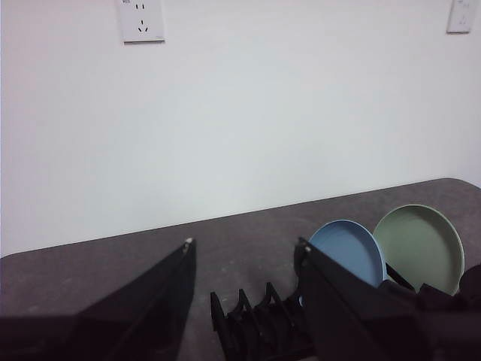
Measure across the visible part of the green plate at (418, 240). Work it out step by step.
Real span ≈ 13.0 cm
Edges: (400, 274), (449, 222)
Span in pixels = √((449 − 400)² + (274 − 222)²) = 71 px
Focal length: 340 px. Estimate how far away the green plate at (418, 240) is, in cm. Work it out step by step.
Depth = focal length × real span / span in pixels = 340 × 13.0 / 71 = 62.3 cm
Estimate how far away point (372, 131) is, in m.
0.995
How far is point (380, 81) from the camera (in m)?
0.933
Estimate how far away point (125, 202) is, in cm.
87.0
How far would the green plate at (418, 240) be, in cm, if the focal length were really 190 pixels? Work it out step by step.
Depth = focal length × real span / span in pixels = 190 × 13.0 / 71 = 34.8 cm
